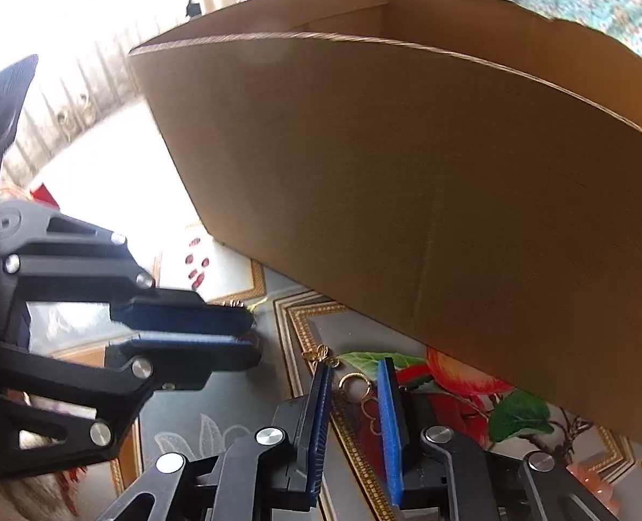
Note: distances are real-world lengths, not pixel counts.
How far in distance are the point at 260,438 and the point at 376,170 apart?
70mm

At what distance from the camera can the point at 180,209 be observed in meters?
0.204

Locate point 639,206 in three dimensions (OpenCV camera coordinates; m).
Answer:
(0.052, -0.011, 0.036)

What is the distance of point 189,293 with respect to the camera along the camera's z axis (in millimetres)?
130

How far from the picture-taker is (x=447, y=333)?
0.110m

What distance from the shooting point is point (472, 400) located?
0.366 feet

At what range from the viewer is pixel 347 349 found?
0.435 feet

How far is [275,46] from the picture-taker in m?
0.060

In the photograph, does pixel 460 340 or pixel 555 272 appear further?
pixel 460 340

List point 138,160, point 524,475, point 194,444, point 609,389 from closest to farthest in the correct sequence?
point 524,475, point 609,389, point 194,444, point 138,160

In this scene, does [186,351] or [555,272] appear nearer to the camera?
[555,272]

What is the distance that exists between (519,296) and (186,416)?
0.131 m

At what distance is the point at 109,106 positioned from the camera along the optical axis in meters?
1.733

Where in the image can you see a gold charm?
[319, 354]

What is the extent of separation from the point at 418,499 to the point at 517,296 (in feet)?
0.184

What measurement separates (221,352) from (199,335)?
2.1 centimetres

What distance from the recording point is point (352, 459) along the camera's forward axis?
0.345ft

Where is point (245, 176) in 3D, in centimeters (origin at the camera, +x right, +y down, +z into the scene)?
(-2.6, -2.9, 10.9)
